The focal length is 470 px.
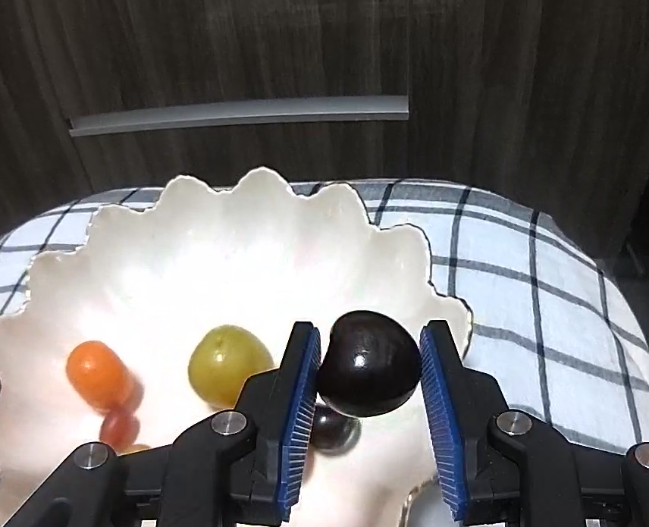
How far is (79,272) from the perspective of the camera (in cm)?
29.8

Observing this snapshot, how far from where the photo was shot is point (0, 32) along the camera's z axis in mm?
577

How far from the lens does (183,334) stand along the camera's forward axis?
30.7 cm

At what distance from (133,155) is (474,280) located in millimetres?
635

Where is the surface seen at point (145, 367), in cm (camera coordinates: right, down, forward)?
(-11.9, 7.1, 29.0)

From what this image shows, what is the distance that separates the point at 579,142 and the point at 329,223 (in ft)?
1.73

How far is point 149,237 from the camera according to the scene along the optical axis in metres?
0.32

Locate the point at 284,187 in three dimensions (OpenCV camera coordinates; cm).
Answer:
(-2.7, -5.1, 31.4)

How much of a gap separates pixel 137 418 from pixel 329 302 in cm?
14.5

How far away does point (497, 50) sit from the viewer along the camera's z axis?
1.783 feet

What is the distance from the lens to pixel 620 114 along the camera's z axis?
1.885 ft

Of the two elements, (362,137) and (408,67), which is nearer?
(408,67)

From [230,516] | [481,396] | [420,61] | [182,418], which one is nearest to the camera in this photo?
[230,516]

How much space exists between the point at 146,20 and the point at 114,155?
0.26m

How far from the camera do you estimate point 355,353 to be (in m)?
0.12

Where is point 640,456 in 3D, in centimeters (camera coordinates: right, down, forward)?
(5.0, 3.4, 6.0)

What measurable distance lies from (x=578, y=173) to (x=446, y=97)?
263 mm

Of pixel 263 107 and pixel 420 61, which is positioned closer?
pixel 420 61

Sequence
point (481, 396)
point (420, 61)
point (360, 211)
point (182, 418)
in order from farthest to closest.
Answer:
1. point (420, 61)
2. point (360, 211)
3. point (182, 418)
4. point (481, 396)

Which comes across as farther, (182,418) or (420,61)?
(420,61)

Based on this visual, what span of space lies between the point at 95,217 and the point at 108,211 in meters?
0.01

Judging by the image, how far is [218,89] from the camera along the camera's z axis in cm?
63.7

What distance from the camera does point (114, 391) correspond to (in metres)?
0.25
